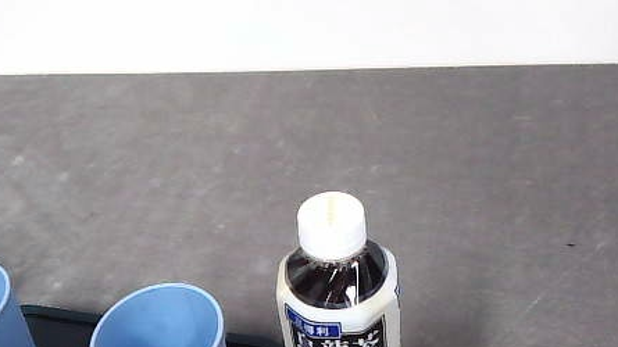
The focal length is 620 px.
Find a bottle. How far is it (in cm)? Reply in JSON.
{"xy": [339, 281], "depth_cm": 28.6}
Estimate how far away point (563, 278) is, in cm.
48.6
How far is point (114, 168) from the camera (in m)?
0.69
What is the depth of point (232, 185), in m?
0.64
